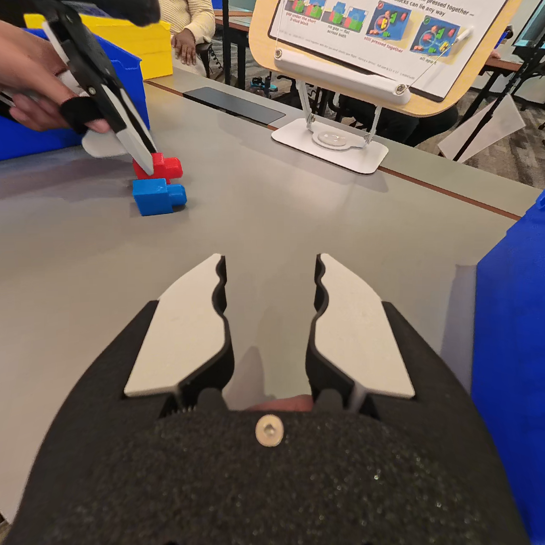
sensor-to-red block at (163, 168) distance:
30.6 centimeters
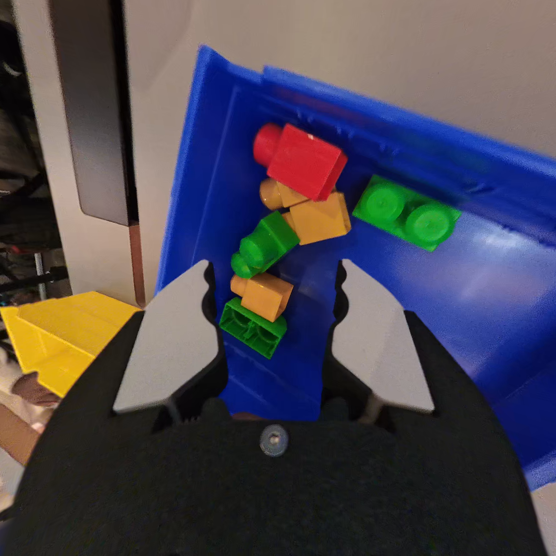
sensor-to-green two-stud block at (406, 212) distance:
16.3 centimeters
